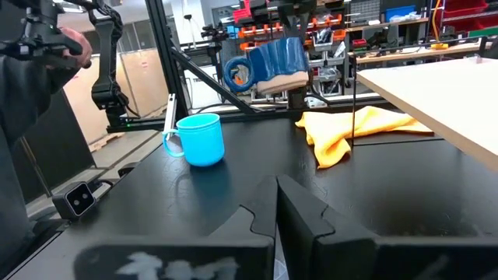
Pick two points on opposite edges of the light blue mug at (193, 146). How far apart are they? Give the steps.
Real span ~ 10.8 cm
Endpoints: (189, 116), (197, 166)
Span in the image = sqrt((197 - 189)**2 + (166 - 116)**2) = 51 px
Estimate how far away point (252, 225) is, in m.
0.062
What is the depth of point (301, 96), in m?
0.733
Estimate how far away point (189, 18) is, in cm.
325.7
